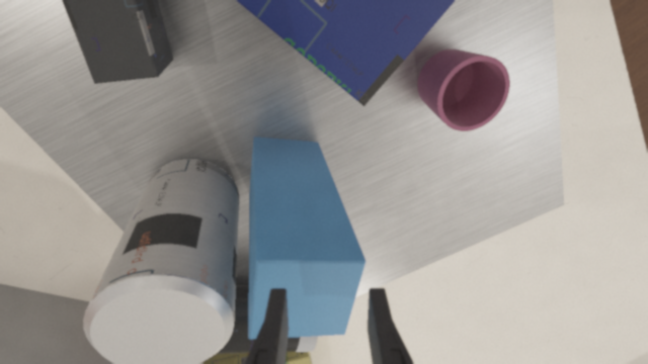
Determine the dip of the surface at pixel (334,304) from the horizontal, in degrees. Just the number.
0
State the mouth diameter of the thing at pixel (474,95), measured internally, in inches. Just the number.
1.7
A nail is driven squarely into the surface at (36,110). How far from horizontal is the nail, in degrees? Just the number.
90
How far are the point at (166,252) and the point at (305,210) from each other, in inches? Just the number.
2.7
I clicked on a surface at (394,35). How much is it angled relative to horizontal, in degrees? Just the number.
0
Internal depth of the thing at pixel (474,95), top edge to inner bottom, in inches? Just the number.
1.4
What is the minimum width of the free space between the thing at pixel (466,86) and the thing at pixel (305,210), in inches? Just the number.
3.1
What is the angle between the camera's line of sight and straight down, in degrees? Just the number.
32
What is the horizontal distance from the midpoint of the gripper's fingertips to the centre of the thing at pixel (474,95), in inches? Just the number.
4.8
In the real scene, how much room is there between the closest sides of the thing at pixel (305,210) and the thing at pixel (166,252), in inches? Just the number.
0.3
